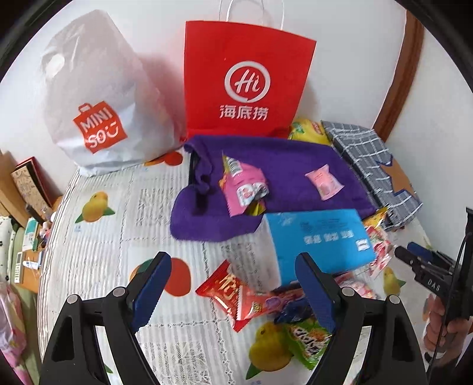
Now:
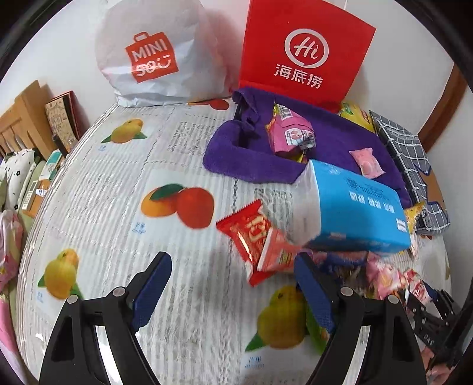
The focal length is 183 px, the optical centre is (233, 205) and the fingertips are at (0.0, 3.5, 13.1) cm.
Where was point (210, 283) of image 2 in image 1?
[204, 336]
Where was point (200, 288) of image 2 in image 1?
[198, 341]
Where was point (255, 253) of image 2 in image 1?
[233, 308]
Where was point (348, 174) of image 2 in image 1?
[302, 217]
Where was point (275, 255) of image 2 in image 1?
[249, 307]
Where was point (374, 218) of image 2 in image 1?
[332, 251]
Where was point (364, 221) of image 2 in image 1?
[322, 258]
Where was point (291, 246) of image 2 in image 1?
[260, 297]
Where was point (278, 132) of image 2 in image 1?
[230, 194]
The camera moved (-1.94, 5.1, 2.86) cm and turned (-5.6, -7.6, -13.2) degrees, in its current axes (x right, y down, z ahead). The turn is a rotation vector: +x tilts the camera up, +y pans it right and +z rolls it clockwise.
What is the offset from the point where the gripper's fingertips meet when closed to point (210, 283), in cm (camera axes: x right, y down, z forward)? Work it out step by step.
In image 1: (204, 336)
Lens distortion: too large to triangulate
Estimated depth ≈ 15.5 cm
Right of the camera ≈ -2.1 cm
Down from the camera ≈ 7.1 cm
From the fingertips = (right, down, depth) − fingertips = (-2.1, 7.1, 15.5) − (0.0, 3.5, 13.1) = (-2.1, 3.6, 2.4) cm
Would the fingertips close on that exact spot? no
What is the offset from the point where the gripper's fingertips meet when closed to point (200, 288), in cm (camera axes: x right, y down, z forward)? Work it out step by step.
In image 1: (198, 341)
Lens distortion: too large to triangulate
Estimated depth ≈ 15.1 cm
Right of the camera ≈ -2.9 cm
Down from the camera ≈ 7.5 cm
From the fingertips = (right, down, depth) − fingertips = (-2.9, 7.5, 15.1) − (0.0, 3.5, 13.1) = (-2.9, 4.0, 2.0) cm
Would the fingertips close on that exact spot? no
